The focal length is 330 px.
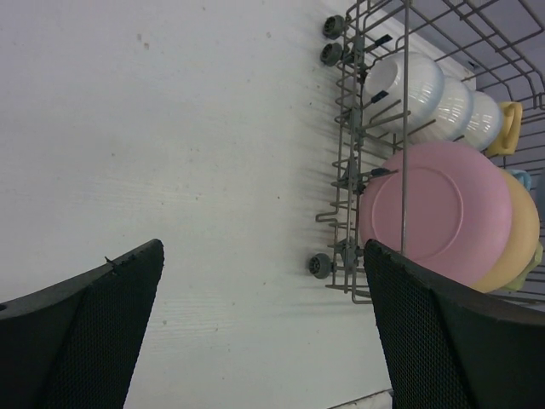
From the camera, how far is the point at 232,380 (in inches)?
16.02

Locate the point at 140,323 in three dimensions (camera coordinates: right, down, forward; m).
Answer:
(-0.051, 0.043, 0.121)

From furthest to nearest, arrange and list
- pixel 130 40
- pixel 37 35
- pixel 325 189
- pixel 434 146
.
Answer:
pixel 325 189 → pixel 434 146 → pixel 130 40 → pixel 37 35

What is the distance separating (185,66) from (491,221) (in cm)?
38.8

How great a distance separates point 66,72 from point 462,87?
1.715ft

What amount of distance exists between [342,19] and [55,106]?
41.7 cm

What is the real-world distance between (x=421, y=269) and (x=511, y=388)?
49mm

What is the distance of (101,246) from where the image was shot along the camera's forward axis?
1.096 ft

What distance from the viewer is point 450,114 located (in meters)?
0.49

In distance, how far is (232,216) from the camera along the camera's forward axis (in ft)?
1.38

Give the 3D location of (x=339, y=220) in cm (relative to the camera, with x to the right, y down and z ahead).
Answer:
(9.7, 2.1, 52.7)

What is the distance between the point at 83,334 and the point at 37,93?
1.042 feet

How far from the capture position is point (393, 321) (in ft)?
0.37

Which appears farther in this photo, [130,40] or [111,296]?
[130,40]

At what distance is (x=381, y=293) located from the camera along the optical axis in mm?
123

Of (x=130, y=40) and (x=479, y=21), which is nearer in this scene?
(x=130, y=40)

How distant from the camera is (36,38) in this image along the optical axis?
31.3 cm

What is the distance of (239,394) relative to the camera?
412mm

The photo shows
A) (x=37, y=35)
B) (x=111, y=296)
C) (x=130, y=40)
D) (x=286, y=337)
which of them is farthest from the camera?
(x=286, y=337)

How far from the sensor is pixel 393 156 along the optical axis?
0.46 metres

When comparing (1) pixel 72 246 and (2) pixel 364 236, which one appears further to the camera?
(2) pixel 364 236

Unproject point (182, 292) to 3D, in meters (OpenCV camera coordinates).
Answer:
(-0.109, 0.098, 0.379)

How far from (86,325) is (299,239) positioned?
1.313 ft
